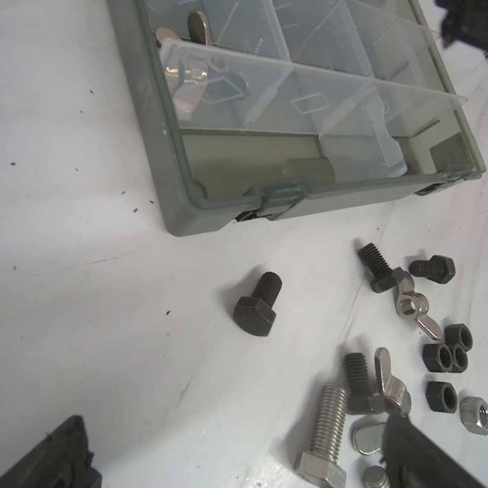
- Should a planner that only sees the right half of the picture be able to grasp the silver hex nut located at <475, 415>?
- yes
- Which side of the photo is the silver hex nut located at <475, 415> on, left or right?
- right
